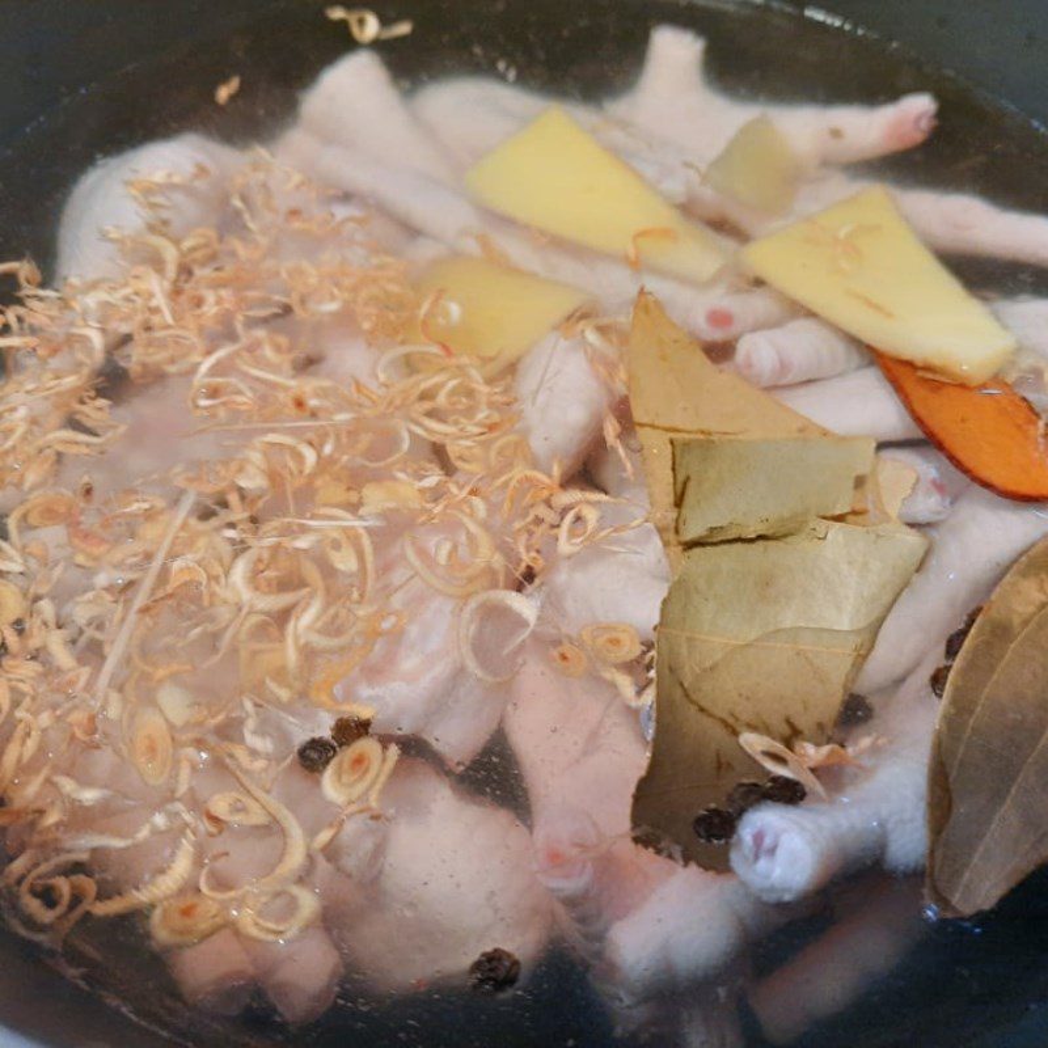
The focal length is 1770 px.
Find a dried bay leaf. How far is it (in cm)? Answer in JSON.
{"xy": [761, 656], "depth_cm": 24.2}
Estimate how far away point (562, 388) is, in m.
0.267
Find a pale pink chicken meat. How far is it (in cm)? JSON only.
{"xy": [522, 248], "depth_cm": 29.1}
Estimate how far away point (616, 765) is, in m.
0.245
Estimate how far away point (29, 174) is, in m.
0.317
